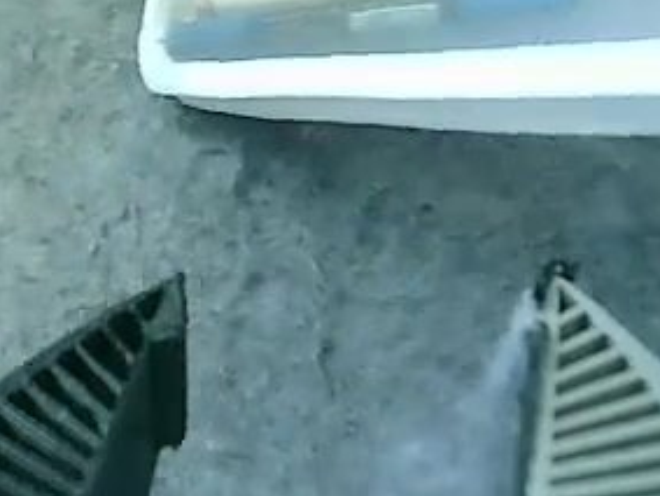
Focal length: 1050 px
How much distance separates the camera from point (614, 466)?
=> Around 3.8 in.
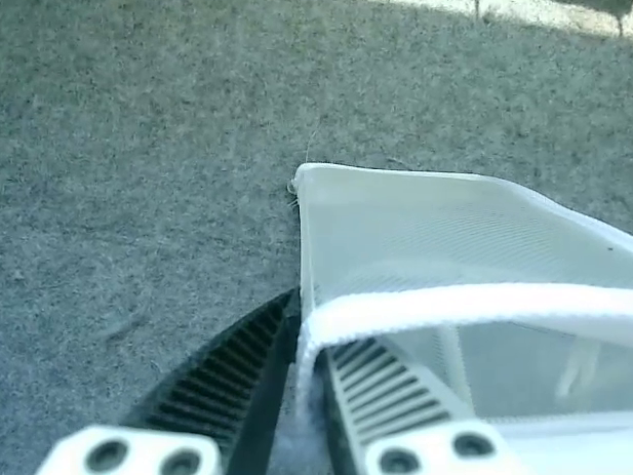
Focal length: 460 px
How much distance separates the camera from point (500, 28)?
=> Around 12.3 in.
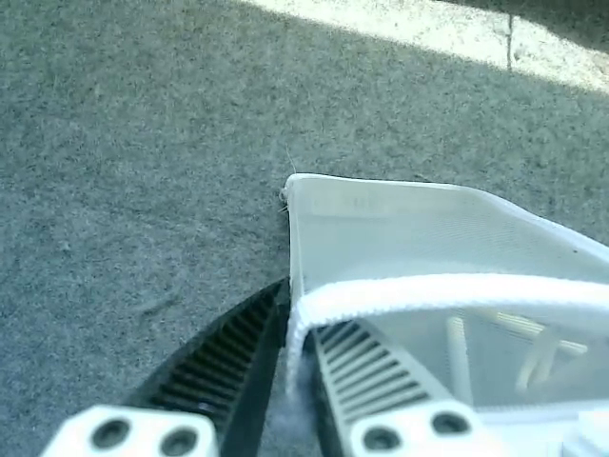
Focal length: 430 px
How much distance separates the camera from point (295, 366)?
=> Around 4.3 in.
